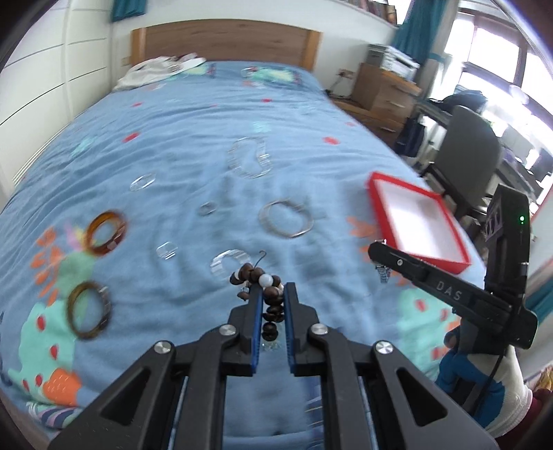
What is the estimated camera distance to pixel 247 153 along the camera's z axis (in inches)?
16.19

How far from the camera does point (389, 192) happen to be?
1.346 feet

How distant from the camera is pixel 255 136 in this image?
47.7 centimetres

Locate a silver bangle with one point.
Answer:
(286,217)

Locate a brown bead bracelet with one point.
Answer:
(273,294)

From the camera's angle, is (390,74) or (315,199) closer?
(315,199)

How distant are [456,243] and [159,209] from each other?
552mm

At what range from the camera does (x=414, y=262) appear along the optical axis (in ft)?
0.422

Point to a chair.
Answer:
(467, 163)

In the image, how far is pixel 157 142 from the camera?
15.55 inches

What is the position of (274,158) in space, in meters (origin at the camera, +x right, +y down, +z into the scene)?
(0.002, -0.153, 0.416)

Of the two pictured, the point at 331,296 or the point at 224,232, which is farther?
the point at 224,232

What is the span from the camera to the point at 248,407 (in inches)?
6.06

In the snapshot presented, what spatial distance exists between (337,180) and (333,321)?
0.287m

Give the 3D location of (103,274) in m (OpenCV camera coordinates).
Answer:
(-0.219, 0.053, 0.204)

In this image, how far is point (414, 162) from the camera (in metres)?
1.653

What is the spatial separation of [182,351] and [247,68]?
150.6 centimetres

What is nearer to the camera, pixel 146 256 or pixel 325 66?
pixel 146 256

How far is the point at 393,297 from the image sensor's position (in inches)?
9.98

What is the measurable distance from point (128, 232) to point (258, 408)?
27.4 centimetres
